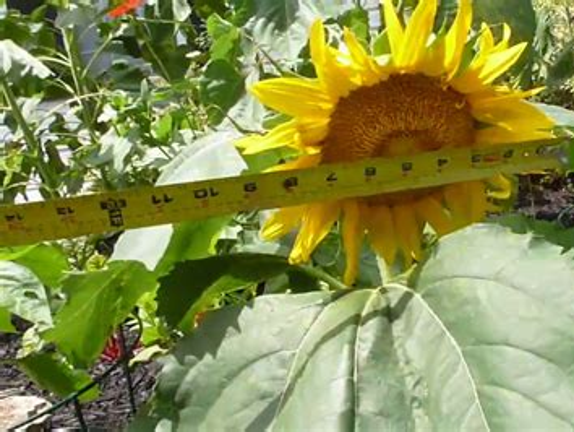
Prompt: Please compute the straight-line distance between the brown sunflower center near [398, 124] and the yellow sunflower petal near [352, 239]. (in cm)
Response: 8.7 centimeters

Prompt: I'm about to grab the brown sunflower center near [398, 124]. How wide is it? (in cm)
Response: 10.5 centimeters

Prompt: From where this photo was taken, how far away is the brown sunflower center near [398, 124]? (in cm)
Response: 127.8 centimeters

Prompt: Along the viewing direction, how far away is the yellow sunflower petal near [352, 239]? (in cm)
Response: 128.4 centimeters

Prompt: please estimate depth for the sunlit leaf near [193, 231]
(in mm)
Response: 1296 millimeters

